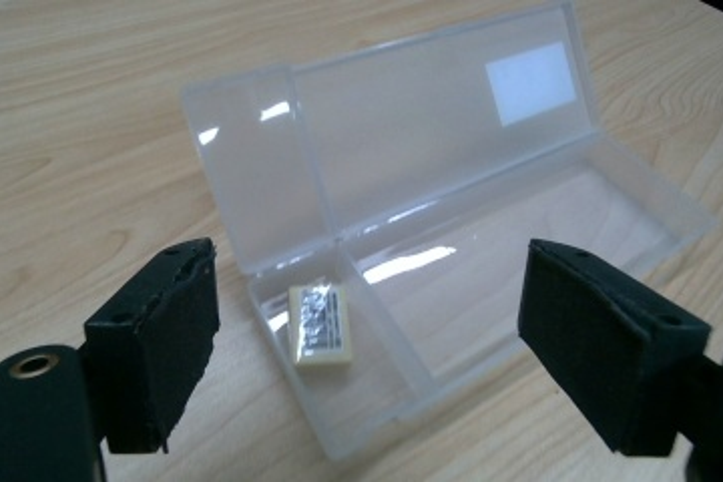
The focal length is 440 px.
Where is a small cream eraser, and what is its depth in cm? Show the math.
Pixel: (320, 340)
Edges: (317, 286), (321, 364)
Apparent size = √((321 − 317)² + (364 − 286)²) = 78 px
True size ≈ 3.1 cm
Distance = focal length × true size / apparent size = 440 × 3.1 / 78 = 17.5 cm
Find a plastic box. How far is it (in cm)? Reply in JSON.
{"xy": [400, 155], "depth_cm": 19.5}
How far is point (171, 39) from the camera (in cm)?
28.7
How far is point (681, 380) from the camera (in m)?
0.066
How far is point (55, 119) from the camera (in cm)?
23.6
